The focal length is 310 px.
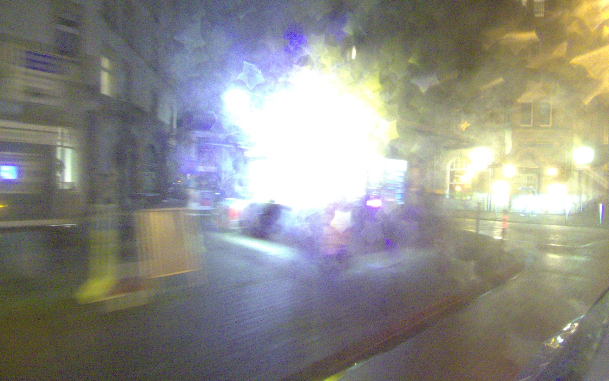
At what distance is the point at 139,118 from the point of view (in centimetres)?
1948

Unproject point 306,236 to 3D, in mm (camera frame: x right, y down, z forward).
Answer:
(138, 1152, 7647)

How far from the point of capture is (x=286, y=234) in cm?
824

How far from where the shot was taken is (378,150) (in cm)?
726

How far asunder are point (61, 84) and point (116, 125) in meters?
13.4

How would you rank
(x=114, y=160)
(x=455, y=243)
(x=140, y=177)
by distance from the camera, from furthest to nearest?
1. (x=140, y=177)
2. (x=114, y=160)
3. (x=455, y=243)

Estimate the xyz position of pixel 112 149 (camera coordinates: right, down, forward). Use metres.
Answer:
(-9.72, -1.85, 16.24)

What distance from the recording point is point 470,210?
20.0 m

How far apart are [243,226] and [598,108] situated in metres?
31.3

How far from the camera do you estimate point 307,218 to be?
766 cm

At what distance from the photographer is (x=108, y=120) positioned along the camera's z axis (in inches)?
610

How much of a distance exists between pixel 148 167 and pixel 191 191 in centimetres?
1050

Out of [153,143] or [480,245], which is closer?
[480,245]

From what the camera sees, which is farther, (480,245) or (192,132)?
(192,132)

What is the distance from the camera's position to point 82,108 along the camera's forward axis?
11427 millimetres

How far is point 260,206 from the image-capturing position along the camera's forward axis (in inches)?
361

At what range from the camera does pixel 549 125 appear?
19.5 m

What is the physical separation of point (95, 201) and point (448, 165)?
22.0m

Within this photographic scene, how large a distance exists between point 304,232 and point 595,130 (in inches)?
1157

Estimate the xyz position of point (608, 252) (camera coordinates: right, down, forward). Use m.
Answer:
(7.65, 1.56, 7.81)

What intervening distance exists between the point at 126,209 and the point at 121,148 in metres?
3.57

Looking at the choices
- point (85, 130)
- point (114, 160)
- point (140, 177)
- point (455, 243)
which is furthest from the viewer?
point (140, 177)
